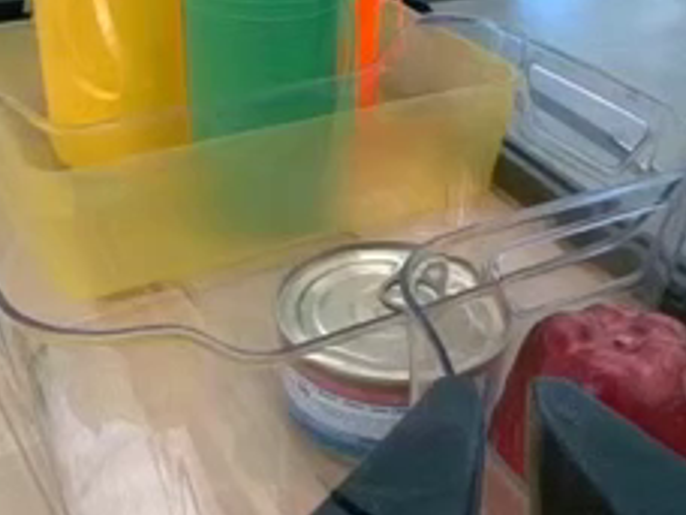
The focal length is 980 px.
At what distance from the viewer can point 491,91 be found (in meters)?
0.481

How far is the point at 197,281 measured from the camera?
17.78 inches

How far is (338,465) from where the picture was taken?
353 millimetres

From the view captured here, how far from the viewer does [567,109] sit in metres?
0.456

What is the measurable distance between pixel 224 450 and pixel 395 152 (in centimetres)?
17.9

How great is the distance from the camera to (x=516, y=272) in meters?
0.302

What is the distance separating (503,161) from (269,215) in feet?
0.456

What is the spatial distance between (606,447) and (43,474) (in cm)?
29.9

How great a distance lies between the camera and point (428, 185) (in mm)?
495

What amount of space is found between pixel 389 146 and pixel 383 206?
33mm

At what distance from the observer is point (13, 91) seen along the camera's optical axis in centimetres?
55.0

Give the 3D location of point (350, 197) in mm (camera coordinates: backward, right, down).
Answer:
(-474, 5, -29)

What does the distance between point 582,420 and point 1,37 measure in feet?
1.668

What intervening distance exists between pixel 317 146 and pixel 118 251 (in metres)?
0.099

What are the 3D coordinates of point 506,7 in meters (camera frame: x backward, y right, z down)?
(-3.507, 0.600, -0.906)

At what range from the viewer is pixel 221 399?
0.384 metres

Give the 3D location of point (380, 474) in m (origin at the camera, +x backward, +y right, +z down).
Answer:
(-0.079, 0.003, 0.017)

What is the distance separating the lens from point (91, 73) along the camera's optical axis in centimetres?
48.4
